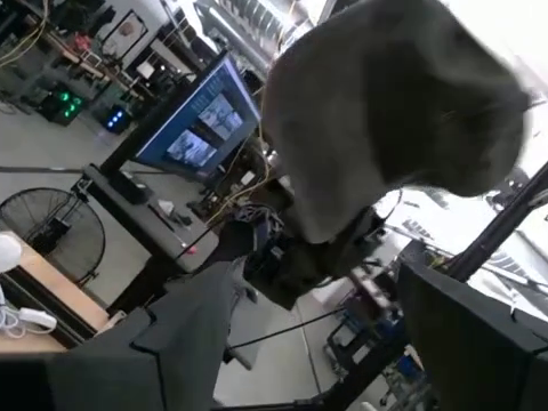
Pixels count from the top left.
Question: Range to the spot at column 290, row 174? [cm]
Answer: Roughly 24.2 cm

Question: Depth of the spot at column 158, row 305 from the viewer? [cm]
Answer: Roughly 7.6 cm

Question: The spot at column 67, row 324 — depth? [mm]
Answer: Roughly 722 mm

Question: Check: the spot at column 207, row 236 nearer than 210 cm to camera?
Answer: Yes

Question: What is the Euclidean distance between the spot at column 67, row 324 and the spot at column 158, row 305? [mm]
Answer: Roughly 779 mm

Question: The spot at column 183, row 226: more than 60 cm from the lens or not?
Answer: Yes

